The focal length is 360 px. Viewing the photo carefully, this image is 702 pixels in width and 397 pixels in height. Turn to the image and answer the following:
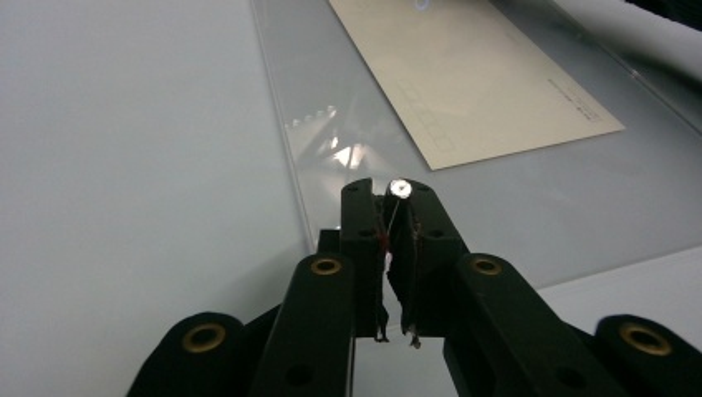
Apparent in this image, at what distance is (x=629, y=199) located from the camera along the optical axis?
189mm

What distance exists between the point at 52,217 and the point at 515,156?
0.731 ft

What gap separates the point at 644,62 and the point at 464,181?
0.723 ft

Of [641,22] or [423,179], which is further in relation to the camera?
[641,22]

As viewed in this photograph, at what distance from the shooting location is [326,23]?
260 mm

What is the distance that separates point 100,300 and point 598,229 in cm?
21.8

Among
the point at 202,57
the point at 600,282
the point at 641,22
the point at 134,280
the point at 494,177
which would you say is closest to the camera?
the point at 134,280

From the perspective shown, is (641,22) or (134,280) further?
(641,22)

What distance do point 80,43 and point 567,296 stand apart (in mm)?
296

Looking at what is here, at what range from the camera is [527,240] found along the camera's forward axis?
16.5 centimetres

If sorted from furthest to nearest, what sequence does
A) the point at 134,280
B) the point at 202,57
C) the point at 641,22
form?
the point at 641,22
the point at 202,57
the point at 134,280

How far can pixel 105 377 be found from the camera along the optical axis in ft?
0.378

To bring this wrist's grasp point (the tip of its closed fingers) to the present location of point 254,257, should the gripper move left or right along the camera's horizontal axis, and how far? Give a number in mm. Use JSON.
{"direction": "left", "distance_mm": 49}

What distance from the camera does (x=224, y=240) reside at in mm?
149

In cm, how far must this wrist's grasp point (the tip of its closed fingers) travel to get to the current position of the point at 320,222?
5.2

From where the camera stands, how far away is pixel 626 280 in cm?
15.9

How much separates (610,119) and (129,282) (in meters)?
0.279

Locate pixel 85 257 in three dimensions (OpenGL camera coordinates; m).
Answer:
(-0.103, -0.023, -0.139)

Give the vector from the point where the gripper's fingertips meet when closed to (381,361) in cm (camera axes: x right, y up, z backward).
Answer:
(0.1, -5.0, -1.3)

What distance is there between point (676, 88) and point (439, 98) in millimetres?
188

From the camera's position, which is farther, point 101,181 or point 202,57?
point 202,57

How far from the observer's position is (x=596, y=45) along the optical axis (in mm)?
288

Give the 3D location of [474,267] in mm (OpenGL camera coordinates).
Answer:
(25, -14, -72)

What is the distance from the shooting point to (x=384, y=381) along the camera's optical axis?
0.405 ft

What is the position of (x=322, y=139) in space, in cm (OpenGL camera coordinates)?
(-1.5, 3.1, -19.0)

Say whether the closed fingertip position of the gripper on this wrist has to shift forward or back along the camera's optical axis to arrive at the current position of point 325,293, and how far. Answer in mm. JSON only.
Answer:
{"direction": "back", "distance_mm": 48}

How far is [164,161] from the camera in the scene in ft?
0.560
